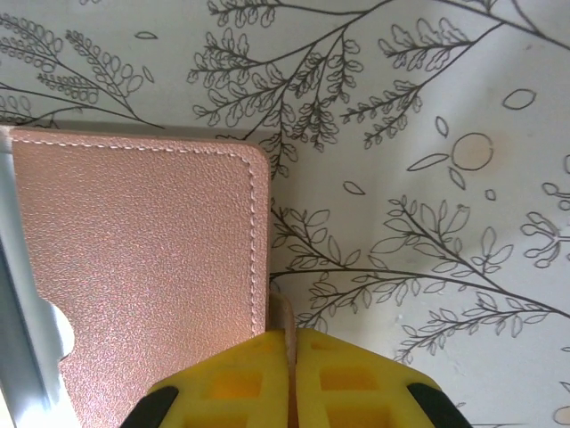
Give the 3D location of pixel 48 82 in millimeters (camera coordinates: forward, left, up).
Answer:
(82, 57, 31)

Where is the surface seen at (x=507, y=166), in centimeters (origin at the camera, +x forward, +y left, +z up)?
(7.9, -5.1, 1.1)

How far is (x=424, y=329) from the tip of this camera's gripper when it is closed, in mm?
38

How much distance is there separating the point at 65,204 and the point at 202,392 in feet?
0.187

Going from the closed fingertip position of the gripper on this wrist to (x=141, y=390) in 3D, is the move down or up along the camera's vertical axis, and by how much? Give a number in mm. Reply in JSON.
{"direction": "down", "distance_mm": 18}

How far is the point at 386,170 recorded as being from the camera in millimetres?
82

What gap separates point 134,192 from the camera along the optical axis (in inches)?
3.25

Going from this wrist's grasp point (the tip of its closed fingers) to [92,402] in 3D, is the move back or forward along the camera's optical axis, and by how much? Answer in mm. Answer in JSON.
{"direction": "forward", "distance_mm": 17}

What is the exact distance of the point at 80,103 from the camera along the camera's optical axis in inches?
3.27

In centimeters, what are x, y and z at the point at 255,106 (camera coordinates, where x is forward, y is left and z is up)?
(8.0, 0.7, 2.5)

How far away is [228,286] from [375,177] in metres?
0.046

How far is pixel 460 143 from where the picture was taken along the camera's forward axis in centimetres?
7.8

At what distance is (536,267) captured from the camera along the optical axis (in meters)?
0.088

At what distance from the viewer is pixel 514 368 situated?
0.100 m

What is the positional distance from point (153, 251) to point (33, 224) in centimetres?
3.3

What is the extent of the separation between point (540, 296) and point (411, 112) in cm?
6.0

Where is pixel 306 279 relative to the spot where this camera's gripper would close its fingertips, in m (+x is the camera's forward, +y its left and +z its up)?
(0.002, -0.004, 0.018)

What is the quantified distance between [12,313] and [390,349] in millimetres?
116

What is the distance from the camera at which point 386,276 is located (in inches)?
3.64

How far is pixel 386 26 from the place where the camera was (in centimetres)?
7.1

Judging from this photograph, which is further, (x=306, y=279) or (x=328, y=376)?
(x=306, y=279)

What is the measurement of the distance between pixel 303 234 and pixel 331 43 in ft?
0.148

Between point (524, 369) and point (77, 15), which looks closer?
point (77, 15)

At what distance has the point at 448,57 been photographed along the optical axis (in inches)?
2.85
